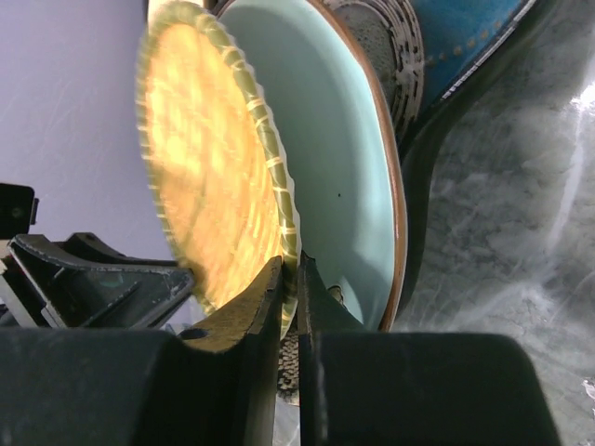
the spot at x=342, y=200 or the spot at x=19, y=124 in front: The spot at x=342, y=200.
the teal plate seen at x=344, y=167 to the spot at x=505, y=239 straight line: 7 centimeters.
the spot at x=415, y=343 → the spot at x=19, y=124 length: 55 centimeters.
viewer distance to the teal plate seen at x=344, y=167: 13 centimeters.
